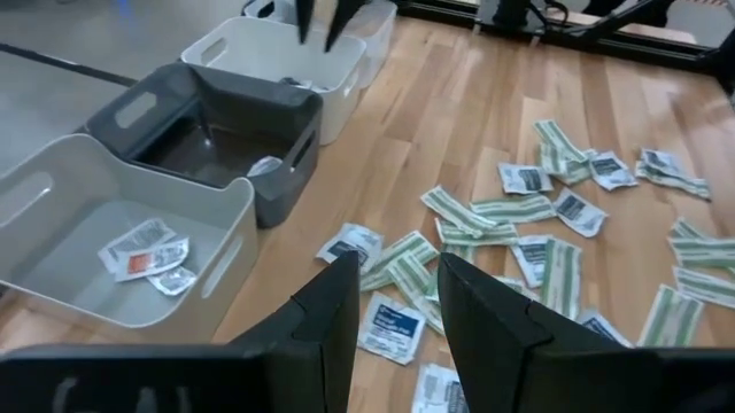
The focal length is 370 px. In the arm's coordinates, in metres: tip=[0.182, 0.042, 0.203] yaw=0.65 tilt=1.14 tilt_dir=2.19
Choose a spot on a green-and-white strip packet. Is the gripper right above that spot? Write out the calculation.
Green-and-white strip packet: at (674, 313)
Where the gripper would land: below the image
Gap right in the image ~ 0.279 m
Gap up in the image ~ 0.107 m
Image right, in the arm's axes = (cos(yaw), sin(yaw)) = (cos(0.65), sin(0.65)) = (0.796, 0.605)
Image up, in the arm's axes = (-sin(yaw), cos(yaw)) = (-0.605, 0.796)
Move = gap right * image right + gap up * image up = 0.279 * (0.796, 0.605) + 0.107 * (-0.605, 0.796) = (0.157, 0.254) m
Goal = tip + move = (0.182, 0.042) + (0.157, 0.254) = (0.339, 0.296) m
Length of the move = sqrt(0.157**2 + 0.254**2) = 0.299 m
Lined up (within 0.02 m)? 0.299 >= 0.02, so no
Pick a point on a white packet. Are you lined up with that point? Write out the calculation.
White packet: at (392, 328)
Where the gripper would land: below the image
Gap right in the image ~ 0.022 m
Gap up in the image ~ 0.085 m
Image right, in the arm's axes = (cos(yaw), sin(yaw)) = (cos(0.65), sin(0.65)) = (0.796, 0.605)
Image up, in the arm's axes = (-sin(yaw), cos(yaw)) = (-0.605, 0.796)
Move = gap right * image right + gap up * image up = 0.022 * (0.796, 0.605) + 0.085 * (-0.605, 0.796) = (-0.034, 0.081) m
Goal = tip + move = (0.182, 0.042) + (-0.034, 0.081) = (0.148, 0.123) m
Length of the move = sqrt((-0.034)**2 + 0.081**2) = 0.088 m
Lined up (within 0.02 m)? 0.088 >= 0.02, so no
